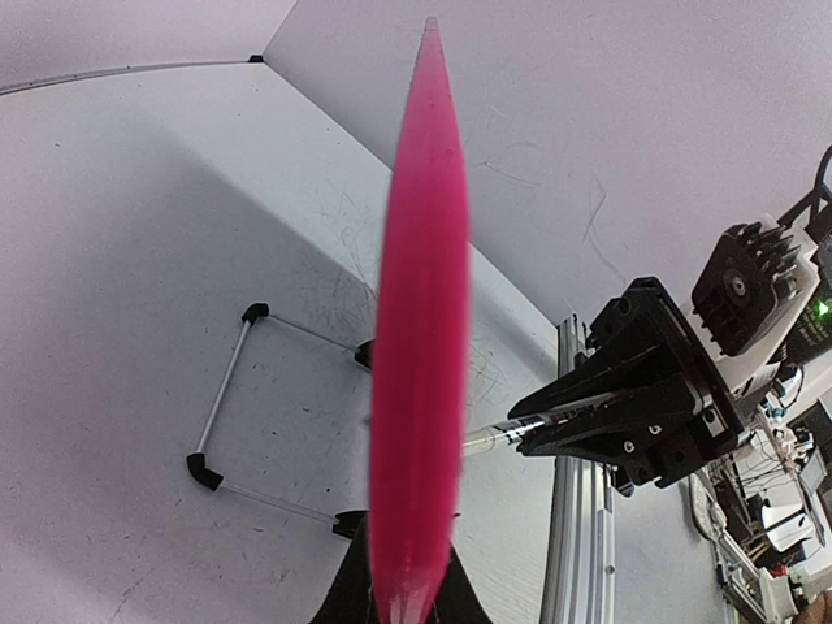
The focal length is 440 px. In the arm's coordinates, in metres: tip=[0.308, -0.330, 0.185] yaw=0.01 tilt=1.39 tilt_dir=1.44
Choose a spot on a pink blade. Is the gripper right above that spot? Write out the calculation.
Pink blade: at (420, 350)
Spot straight below the gripper: (206, 608)
Gap right in the image ≈ -0.034 m, after correcting for the viewing angle (in raw pixels, the point is right of the landing spot)
Gap up in the image ≈ 0.000 m
Image right, in the arm's axes = (cos(yaw), sin(yaw)) = (cos(0.01), sin(0.01)) = (1.000, 0.010)
Image up, in the arm's axes = (-sin(yaw), cos(yaw)) = (-0.010, 1.000)
Move = gap right × image right + gap up × image up = -0.034 × (1.000, 0.010) + 0.000 × (-0.010, 1.000) = (-0.034, 0.000) m
Goal = tip + move = (0.308, -0.330) + (-0.034, 0.000) = (0.274, -0.330) m
Distance to move = √((-0.034)² + 0.000²) = 0.034 m
Lined up (within 0.02 m)? 0.034 ≥ 0.02, so no
